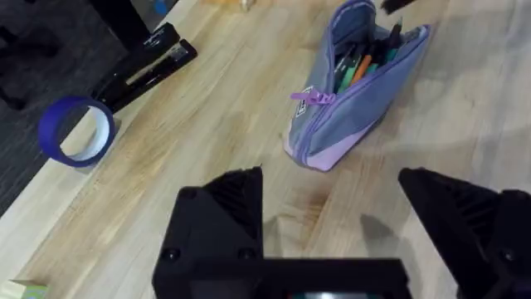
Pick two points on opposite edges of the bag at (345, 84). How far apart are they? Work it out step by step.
True size ≈ 10.4 cm
Endpoints: (312, 68), (388, 107)
Size in the image = √((388 - 312)² + (107 - 68)²) = 85 px
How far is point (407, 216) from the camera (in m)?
0.351
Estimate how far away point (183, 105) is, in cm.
47.0
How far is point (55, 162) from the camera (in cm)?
46.2
